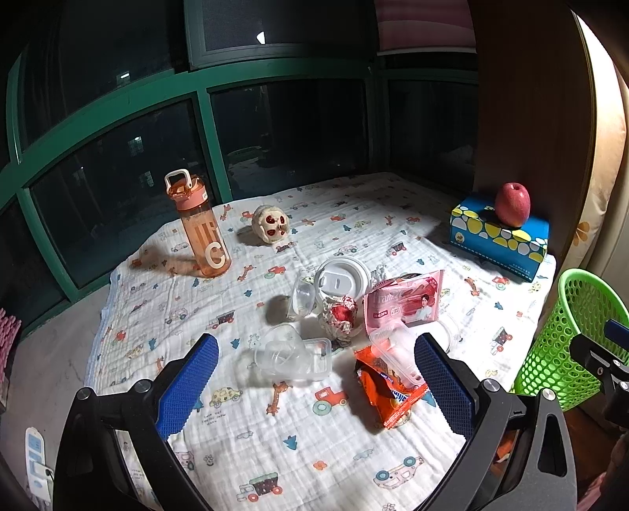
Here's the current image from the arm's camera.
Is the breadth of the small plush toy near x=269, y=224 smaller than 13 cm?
Yes.
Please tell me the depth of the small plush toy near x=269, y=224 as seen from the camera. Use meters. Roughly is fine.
Around 0.53 m.
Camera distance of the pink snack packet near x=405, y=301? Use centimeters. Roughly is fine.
Around 31 cm.
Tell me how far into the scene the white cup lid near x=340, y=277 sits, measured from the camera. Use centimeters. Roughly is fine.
Around 37 cm.
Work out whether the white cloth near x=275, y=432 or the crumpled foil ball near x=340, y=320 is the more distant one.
The crumpled foil ball.
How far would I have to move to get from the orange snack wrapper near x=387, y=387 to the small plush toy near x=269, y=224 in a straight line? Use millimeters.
Around 417 mm.
